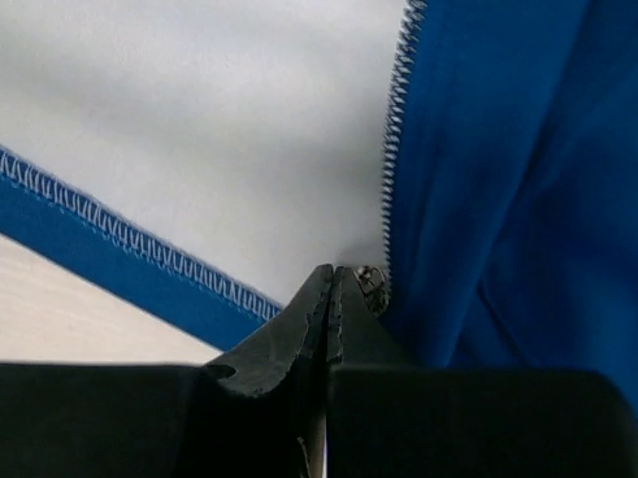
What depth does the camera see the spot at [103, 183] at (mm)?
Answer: ~148 millimetres
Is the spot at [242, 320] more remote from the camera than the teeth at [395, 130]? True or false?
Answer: true
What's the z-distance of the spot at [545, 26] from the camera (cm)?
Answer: ~12.1 centimetres
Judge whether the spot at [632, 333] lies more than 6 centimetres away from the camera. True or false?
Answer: true
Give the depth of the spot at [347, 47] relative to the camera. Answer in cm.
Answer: ~13.5 centimetres
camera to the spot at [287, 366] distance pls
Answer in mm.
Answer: ~79 millimetres
